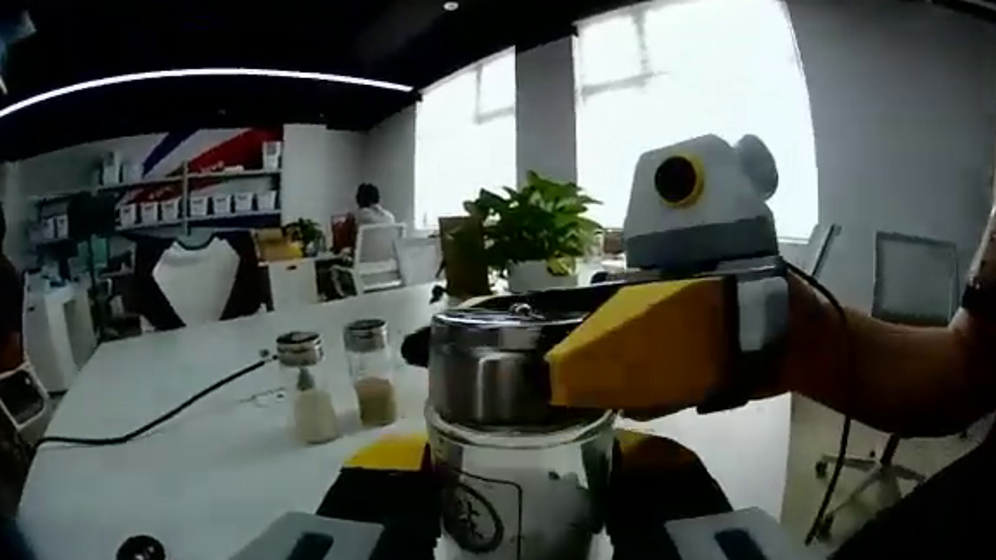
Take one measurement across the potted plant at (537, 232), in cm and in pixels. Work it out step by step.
Actual span: about 29.2 cm
Edge pixels: (483, 250), (585, 217)
Span in the image = sqrt((585 - 483)^2 + (250 - 217)^2) = 107 px
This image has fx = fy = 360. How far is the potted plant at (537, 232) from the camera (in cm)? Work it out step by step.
Depth = focal length * actual span / span in the image = 360 * 29.2 / 107 = 98.2 cm
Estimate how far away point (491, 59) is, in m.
3.218
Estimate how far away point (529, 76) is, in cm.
291.8
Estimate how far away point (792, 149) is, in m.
1.695
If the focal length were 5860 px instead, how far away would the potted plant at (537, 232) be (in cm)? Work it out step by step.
Depth = focal length * actual span / span in the image = 5860 * 29.2 / 107 = 1599.2 cm
